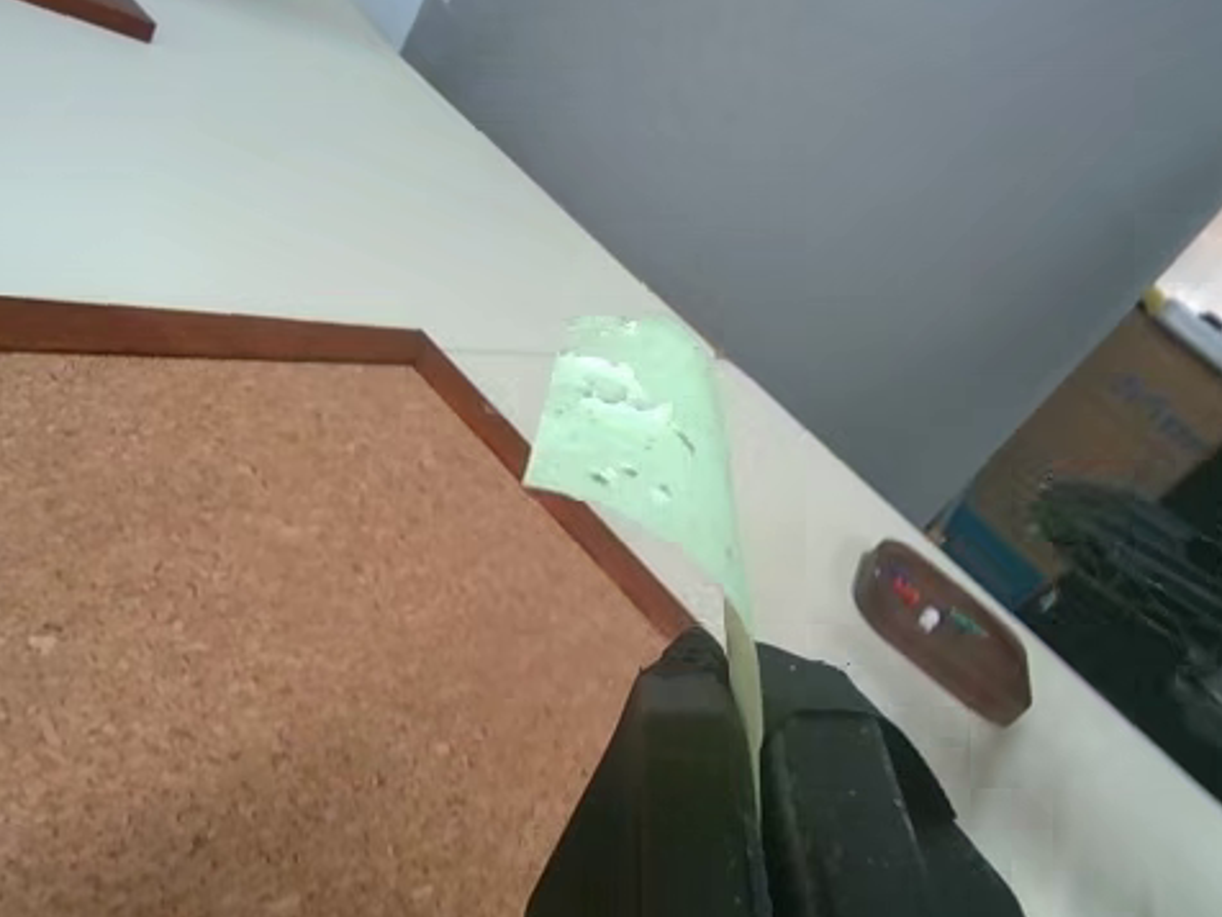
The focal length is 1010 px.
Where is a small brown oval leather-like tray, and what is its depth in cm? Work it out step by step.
Pixel: (981, 674)
Endpoints: (861, 562), (1031, 703)
Span in the image = √((1031 − 861)² + (703 − 562)²) = 221 px
Physical span ≈ 9.6 cm
Distance = focal length × physical span / span in the image = 1010 × 9.6 / 221 = 43.9 cm
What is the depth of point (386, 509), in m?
0.26
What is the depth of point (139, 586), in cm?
19.1
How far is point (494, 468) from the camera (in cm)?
30.7
